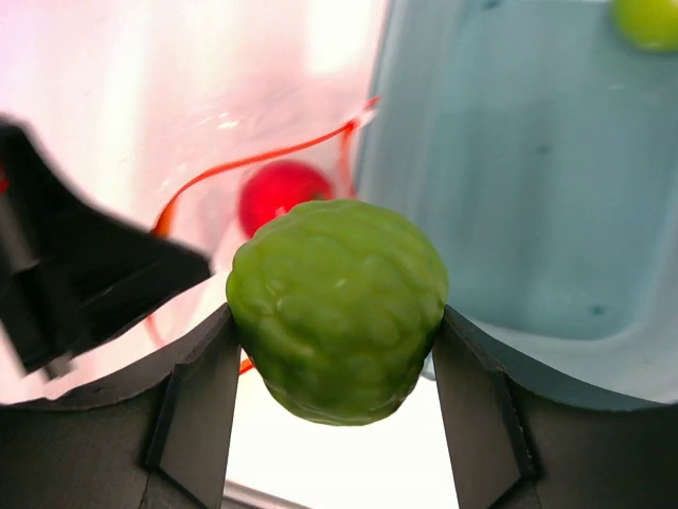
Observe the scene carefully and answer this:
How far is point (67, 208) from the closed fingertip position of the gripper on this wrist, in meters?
0.12

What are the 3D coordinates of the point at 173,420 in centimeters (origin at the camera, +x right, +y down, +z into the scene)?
(-3.3, 3.1, 8.0)

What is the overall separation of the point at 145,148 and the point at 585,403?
0.52 meters

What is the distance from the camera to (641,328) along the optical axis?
12.27 inches

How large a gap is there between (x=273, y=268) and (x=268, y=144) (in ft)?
1.09

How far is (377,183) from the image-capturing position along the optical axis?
1.261 ft

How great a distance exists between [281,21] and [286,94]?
7.6 centimetres

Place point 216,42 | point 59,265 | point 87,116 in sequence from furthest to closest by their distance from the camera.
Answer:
point 87,116 → point 216,42 → point 59,265

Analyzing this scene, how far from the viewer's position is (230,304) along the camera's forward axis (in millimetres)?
131

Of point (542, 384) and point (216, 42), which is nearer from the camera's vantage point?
point (542, 384)

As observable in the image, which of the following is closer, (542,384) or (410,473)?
(542,384)

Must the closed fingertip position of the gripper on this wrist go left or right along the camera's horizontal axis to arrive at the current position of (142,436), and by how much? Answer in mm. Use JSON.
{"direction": "left", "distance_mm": 32}

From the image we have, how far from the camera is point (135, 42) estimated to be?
0.48m

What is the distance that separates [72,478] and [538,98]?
0.38m

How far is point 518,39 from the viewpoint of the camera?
1.121 ft

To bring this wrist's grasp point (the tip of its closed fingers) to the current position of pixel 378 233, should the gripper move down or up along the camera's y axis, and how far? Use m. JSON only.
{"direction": "up", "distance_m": 0.027}

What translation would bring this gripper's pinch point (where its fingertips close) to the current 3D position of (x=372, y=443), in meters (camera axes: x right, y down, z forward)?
(0.029, 0.154, 0.239)

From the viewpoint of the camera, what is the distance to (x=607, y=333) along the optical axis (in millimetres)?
321

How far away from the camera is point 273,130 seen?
1.383ft

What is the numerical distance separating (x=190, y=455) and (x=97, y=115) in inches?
21.39

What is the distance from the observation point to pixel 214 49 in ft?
1.46

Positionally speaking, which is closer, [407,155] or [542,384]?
[542,384]

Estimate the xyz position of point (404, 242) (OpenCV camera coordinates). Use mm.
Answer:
(18, -5, 124)

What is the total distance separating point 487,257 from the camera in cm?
35.2

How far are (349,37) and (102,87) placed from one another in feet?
1.05

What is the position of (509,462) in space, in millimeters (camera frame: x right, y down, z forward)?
(31, 38, 77)

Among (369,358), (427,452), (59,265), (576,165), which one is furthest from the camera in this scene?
(427,452)
